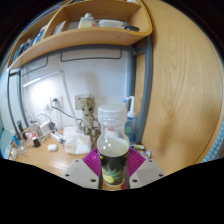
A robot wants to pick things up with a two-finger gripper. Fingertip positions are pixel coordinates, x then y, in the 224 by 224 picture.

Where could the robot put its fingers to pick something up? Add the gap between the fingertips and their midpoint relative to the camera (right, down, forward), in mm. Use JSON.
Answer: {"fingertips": [[47, 149], [58, 147]], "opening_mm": 74, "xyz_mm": [-336, 207, 372]}

